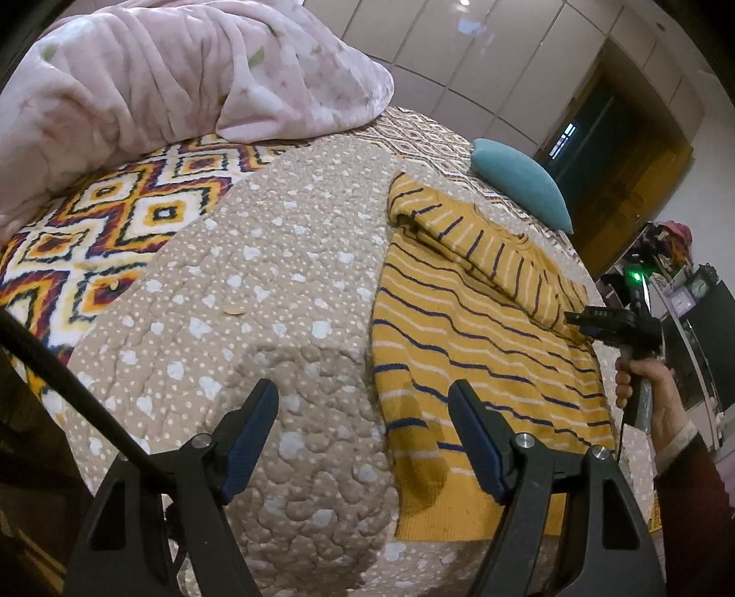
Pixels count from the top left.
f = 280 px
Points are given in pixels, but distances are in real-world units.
How far is it from the spot at pixel (467, 230) over to the spot at pixel (223, 214)? -> 329 mm.
The spot at pixel (392, 510) further away than the spot at pixel (285, 101)? Reply YES or NO. -> NO.
How far would I have to move to get from the spot at pixel (443, 189) to the spot at pixel (285, 101) in a straight line? -> 361 mm.
More than 400 mm between the camera and the spot at pixel (443, 189)? Reply YES or NO. -> YES.
How distant is the spot at pixel (411, 226) from the spot at pixel (259, 506)? -> 329 mm.
How much further from the camera does the spot at pixel (467, 230) appear to be than the spot at pixel (223, 214)? -> 134 mm.
For this image, determine the depth of the spot at pixel (259, 506). -> 122 mm.
